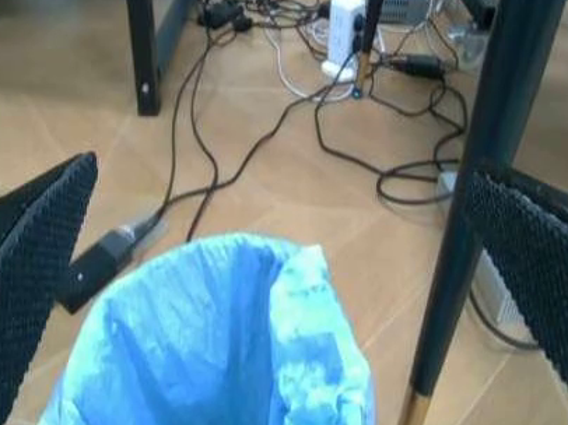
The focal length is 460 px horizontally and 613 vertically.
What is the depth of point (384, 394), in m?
0.613
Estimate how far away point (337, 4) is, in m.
1.196
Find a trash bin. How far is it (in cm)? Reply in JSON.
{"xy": [220, 362], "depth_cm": 42.9}
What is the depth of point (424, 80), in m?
1.248
